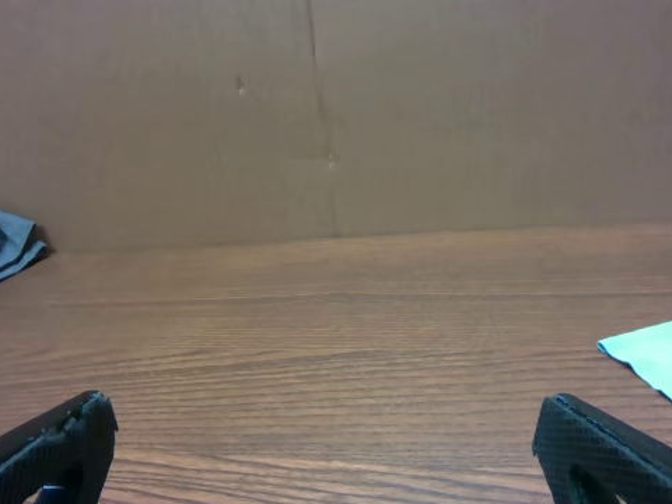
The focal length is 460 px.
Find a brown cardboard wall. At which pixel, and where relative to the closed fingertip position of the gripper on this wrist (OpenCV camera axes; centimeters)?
(329, 111), offset (-0.6, -21.0, 47.2)

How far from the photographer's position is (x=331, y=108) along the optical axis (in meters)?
0.56

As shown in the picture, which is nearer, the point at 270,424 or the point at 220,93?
the point at 270,424

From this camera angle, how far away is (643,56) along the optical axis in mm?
491

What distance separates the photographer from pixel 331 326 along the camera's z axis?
0.45 meters

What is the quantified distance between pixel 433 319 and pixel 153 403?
0.26 m

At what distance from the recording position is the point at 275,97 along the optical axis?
56.7 centimetres

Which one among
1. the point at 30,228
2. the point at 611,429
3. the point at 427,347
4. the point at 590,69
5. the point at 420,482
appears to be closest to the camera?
the point at 611,429

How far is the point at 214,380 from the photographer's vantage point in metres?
0.40

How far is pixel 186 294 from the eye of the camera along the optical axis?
0.55 m

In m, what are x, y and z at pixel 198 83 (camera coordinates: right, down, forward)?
(-0.176, -0.215, 0.571)

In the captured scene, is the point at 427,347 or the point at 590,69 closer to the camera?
the point at 427,347

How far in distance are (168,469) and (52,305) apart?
14.08 inches

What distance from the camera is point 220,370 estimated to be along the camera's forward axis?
0.41m

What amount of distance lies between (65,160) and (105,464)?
0.68 m

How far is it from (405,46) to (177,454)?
0.47m

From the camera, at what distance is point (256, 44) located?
540 mm

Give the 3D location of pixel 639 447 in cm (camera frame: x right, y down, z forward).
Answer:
(4.5, 2.9, 6.8)
